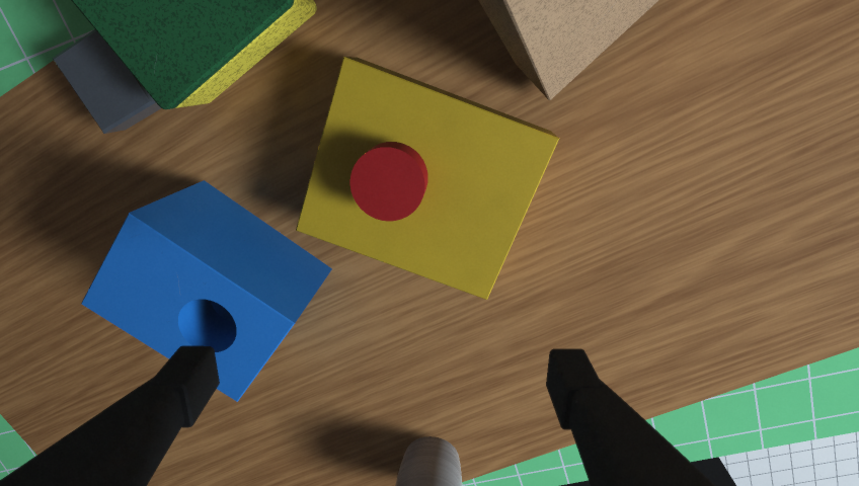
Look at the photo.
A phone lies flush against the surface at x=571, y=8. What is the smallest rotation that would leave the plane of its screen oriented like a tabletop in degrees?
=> about 70 degrees
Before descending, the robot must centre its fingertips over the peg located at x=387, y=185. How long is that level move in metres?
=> about 0.027 m
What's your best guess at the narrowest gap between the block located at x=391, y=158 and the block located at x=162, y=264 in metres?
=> about 0.018 m
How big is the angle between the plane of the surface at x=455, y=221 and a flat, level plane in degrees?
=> about 0 degrees
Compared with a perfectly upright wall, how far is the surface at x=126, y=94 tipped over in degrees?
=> about 90 degrees
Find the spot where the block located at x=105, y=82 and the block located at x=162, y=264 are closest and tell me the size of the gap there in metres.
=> about 0.036 m
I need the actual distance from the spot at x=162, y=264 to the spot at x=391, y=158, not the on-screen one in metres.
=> about 0.098 m
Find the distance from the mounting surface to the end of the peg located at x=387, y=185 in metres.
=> about 0.015 m
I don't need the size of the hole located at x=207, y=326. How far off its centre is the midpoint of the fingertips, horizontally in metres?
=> about 0.090 m
